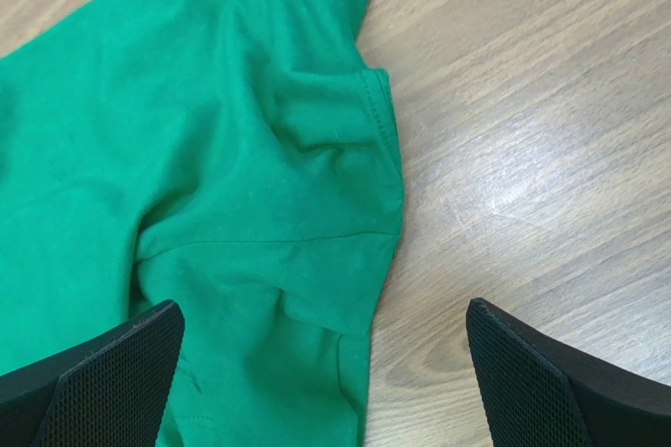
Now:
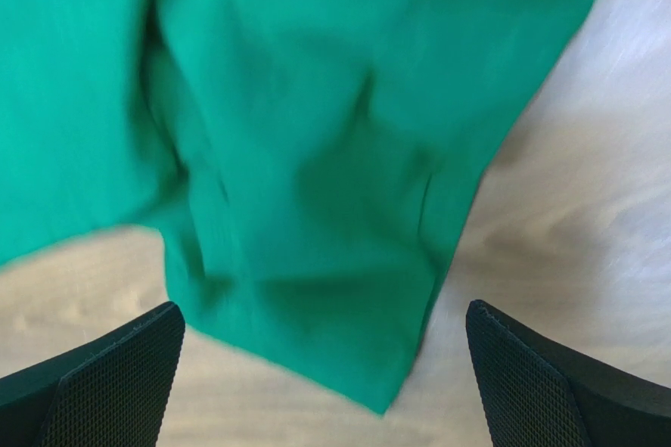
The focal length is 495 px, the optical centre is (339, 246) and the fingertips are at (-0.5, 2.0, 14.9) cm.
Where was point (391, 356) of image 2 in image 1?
out of view
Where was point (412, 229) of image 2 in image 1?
[333, 384]
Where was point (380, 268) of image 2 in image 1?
[318, 419]
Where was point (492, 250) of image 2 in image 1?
[391, 385]
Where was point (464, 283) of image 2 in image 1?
[380, 412]
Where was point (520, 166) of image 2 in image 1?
[393, 324]
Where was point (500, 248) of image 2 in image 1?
[397, 383]
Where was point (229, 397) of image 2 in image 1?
out of view
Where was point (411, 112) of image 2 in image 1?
[312, 306]
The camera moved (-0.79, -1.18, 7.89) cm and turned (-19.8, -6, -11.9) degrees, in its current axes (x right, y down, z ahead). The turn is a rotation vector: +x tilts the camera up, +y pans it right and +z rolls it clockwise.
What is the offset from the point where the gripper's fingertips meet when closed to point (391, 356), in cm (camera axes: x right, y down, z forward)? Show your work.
In image 1: out of view, so can't triangulate
Estimated depth ≈ 20.2 cm
Right of the camera = (x − centre x) × depth / focal length = (391 − 339) × 20.2 / 495 = 2.1 cm
Down from the camera = (y − centre y) × depth / focal length = (356 − 246) × 20.2 / 495 = 4.5 cm
Offset = (right, down, depth) − fingertips = (2.1, 4.5, 20.2) − (-0.5, 2.0, 14.9) = (2.6, 2.5, 5.3) cm
Would closing now pinch that exact spot? no
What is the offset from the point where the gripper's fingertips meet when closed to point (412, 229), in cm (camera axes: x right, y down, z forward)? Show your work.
In image 1: (333, 384)
Lens distortion: small
Corrected for the turn = (333, 384) rotated by (19.8, 6, 11.9) degrees = (374, 212)
Parallax in x = 374 − 412 = -38 px
Pixels from centre = 374 − 339 = 35 px
Depth = (focal length × move right − pixels from centre × move ahead) / parallax = (495 × (-0.79) − 35 × 7.89) / (-38) = (-391.05 − 276.15) / (-38) = -667.2 / (-38) = 17.6 cm
Right of the camera = (x − centre x) × depth / focal length = (412 − 339) × 17.6 / 495 = 2.6 cm
Down from the camera = (y − centre y) × depth / focal length = (229 − 246) × 17.6 / 495 = -0.6 cm
Offset = (right, down, depth) − fingertips = (2.6, -0.6, 17.6) − (-0.5, 2.0, 14.9) = (3.1, -2.6, 2.7) cm
Would closing now pinch that exact spot? no
